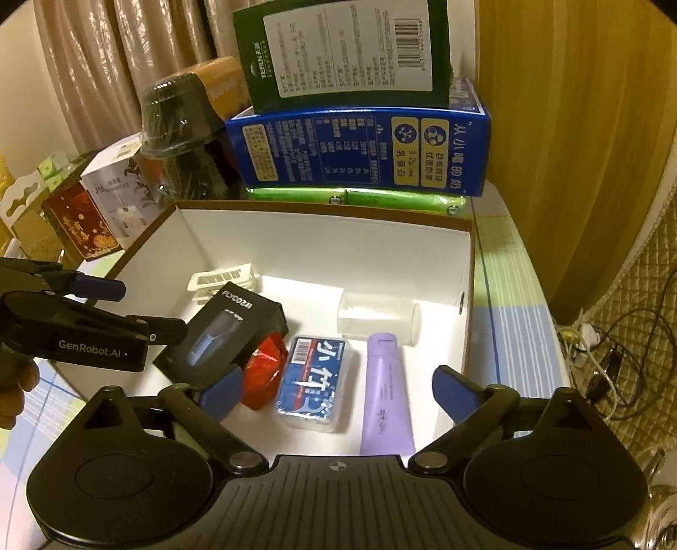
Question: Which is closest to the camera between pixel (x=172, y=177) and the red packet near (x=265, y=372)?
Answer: red packet near (x=265, y=372)

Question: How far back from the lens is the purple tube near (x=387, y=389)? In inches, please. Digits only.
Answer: 10.2

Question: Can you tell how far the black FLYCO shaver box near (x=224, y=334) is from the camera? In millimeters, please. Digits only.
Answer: 288

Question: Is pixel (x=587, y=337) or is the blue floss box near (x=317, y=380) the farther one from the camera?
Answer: pixel (x=587, y=337)

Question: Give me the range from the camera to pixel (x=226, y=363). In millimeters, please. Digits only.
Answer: 266

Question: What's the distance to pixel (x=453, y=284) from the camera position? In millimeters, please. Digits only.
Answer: 298

